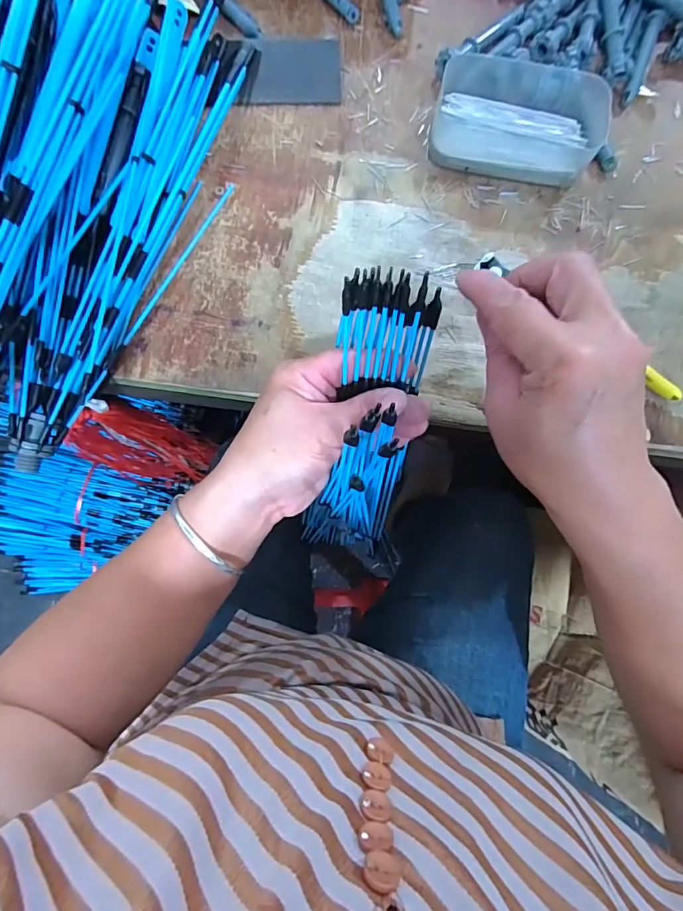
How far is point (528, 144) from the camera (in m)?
0.33
